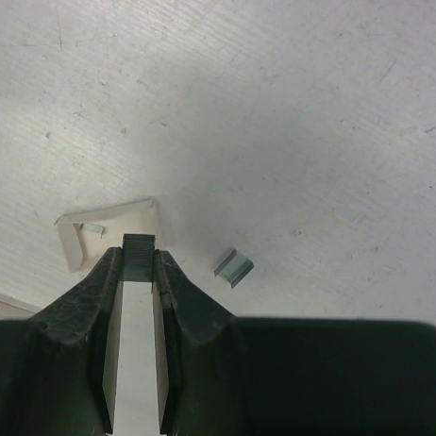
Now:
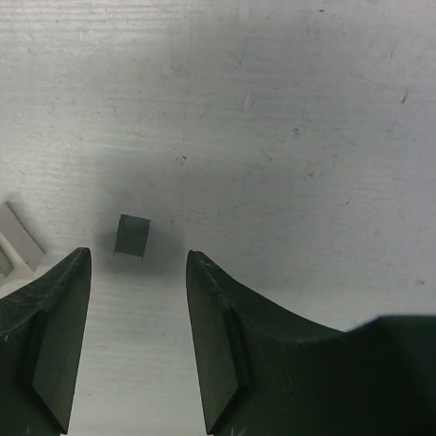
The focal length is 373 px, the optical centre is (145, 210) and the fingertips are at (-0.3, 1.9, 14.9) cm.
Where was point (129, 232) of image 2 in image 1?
[231, 263]
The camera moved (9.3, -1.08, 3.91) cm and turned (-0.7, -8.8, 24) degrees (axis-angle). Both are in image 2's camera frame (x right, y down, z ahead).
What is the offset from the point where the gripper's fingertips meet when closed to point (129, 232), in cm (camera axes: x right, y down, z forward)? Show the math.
Match in image 1: (231, 263)
Lens distortion: small
With the camera's turn undone = (231, 263) rotated by (0.7, 8.8, -24) degrees = (307, 207)
Disparity in x = 307 − 129 = 178 px
Pixels from centre = 307 − 145 = 162 px
Depth = (focal length × move right − pixels from centre × move ahead) ÷ disparity = (373 × 9.3 − 162 × 3.91) ÷ 178 = (3468.9 − 633.42) ÷ 178 = 2835.48 ÷ 178 = 15.9 cm
Right of the camera = (x − centre x) × depth ÷ focal length = (129 − 145) × 15.9 ÷ 373 = -0.7 cm
Down from the camera = (y − centre y) × depth ÷ focal length = (232 − 210) × 15.9 ÷ 373 = 0.9 cm
From the fingertips = (right, down, depth) − fingertips = (-0.7, 0.9, 15.9) − (-0.3, 1.9, 14.9) = (-0.4, -1.0, 1.0) cm
If I closed now, would that point be between the fingertips? maybe
